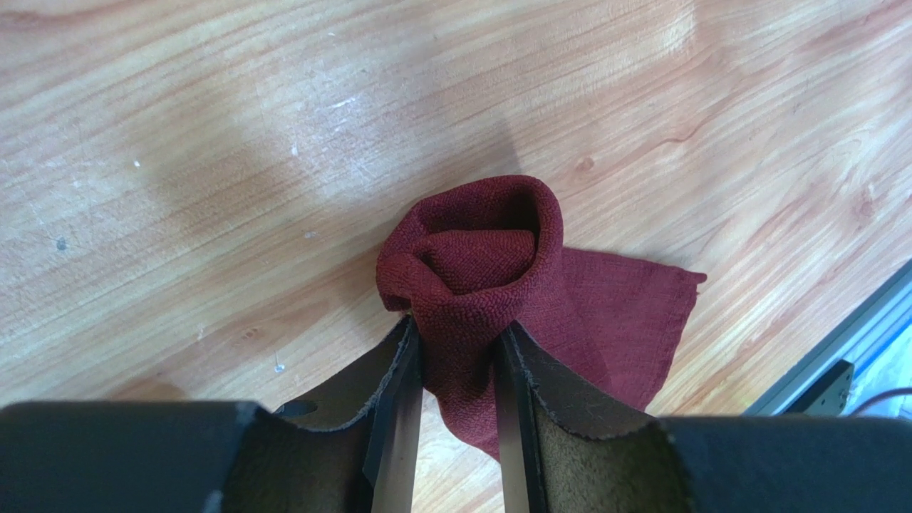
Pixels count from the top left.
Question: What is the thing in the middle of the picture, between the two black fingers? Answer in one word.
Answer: Cloth

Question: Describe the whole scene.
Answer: A black two-fingered gripper is pinching a bunched-up dark red cloth over a light wooden surface. Part of the cloth lies flat to the right of the fingers. At the lower right edge there is a grey-blue strip, a small black piece and part of a dark cable.

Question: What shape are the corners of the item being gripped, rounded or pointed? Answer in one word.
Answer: Pointed

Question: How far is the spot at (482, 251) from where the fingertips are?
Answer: 25mm

